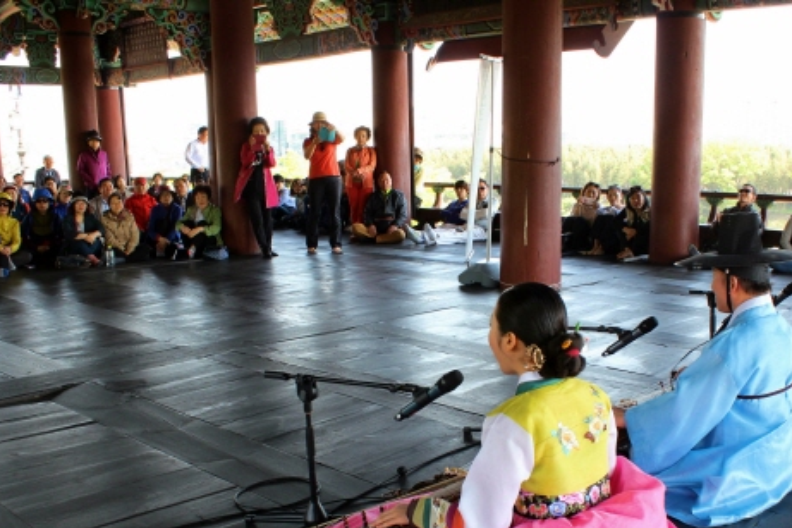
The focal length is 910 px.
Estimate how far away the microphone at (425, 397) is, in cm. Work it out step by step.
Edges: (395, 418), (462, 373)
Actual span across the line of sight ≈ 17.7 cm
Span in the image = sqrt((462 - 395)^2 + (418 - 373)^2) = 81 px
Distance = focal length * actual span / span in the image = 910 * 17.7 / 81 = 198.9 cm
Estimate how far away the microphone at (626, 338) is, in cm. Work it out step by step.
Edges: (601, 354), (657, 319)
Actual span across the line of sight ≈ 19.6 cm
Span in the image = sqrt((657 - 601)^2 + (354 - 319)^2) = 66 px
Distance = focal length * actual span / span in the image = 910 * 19.6 / 66 = 270.2 cm
